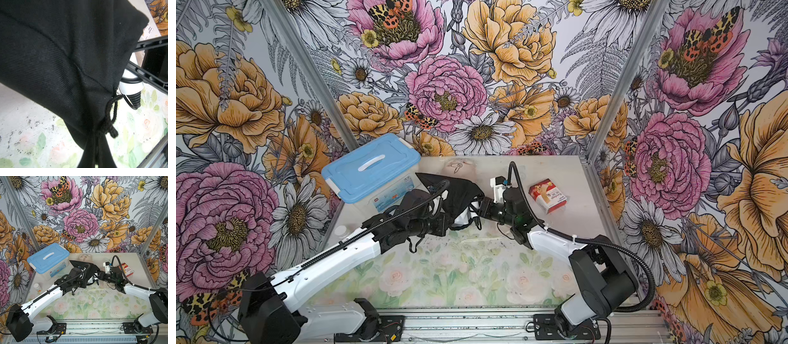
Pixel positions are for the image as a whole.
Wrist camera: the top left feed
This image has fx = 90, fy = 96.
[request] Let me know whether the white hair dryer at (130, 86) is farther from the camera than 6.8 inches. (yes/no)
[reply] no
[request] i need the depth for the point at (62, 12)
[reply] about 2.6 inches
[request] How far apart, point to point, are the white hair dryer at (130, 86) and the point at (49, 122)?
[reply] about 8.3 inches
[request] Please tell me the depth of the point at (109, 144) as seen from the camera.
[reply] about 10.6 inches
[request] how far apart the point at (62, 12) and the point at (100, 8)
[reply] about 1.3 inches
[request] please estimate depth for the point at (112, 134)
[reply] about 3.8 inches
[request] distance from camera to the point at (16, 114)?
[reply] about 9.3 inches
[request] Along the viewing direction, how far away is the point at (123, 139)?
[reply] about 11.2 inches
